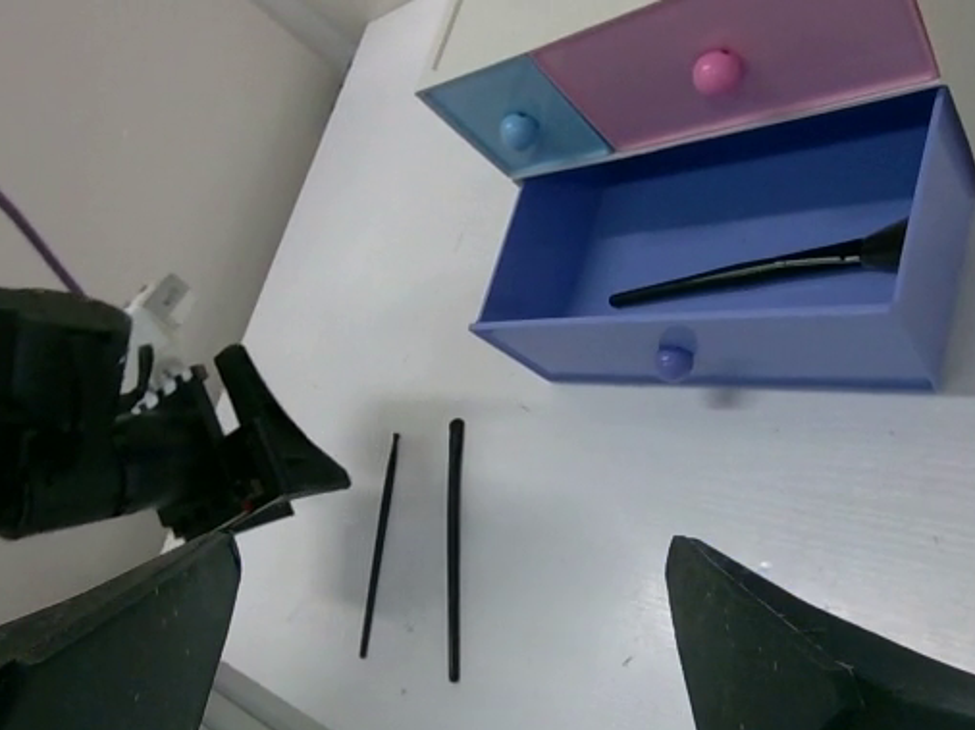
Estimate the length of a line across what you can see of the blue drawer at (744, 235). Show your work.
Real size ≈ 22.8 cm
Opposite edges: (509, 230), (966, 240)
Apparent size = sqrt((966 - 509)^2 + (240 - 230)^2) = 457 px
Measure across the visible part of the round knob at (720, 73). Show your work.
Real size ≈ 2.0 cm
Opposite edges: (692, 73), (742, 73)
Apparent size = 742 - 692 = 50 px
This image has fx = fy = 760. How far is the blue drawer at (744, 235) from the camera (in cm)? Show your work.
Distance = focal length * real size / apparent size = 760 * 22.8 / 457 = 37.9 cm
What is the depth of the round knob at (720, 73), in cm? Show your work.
Distance = focal length * real size / apparent size = 760 * 2.0 / 50 = 30.4 cm
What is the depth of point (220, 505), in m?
0.445
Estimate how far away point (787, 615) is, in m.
0.100
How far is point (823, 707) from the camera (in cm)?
8.2
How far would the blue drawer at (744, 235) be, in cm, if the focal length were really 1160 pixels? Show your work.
Distance = focal length * real size / apparent size = 1160 * 22.8 / 457 = 57.9 cm
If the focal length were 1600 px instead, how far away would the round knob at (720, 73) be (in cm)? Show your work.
Distance = focal length * real size / apparent size = 1600 * 2.0 / 50 = 64.0 cm
